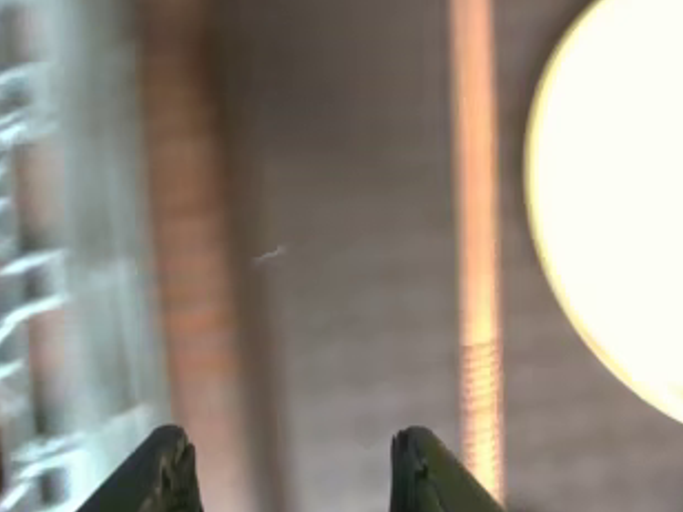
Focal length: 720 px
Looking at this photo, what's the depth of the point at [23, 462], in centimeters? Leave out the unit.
23.1
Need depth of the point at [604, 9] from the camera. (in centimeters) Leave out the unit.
27.2
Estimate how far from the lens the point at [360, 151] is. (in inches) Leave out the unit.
10.7
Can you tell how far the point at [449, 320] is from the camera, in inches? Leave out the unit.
10.6
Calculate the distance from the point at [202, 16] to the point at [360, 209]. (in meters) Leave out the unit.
0.094
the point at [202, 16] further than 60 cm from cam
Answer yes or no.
No
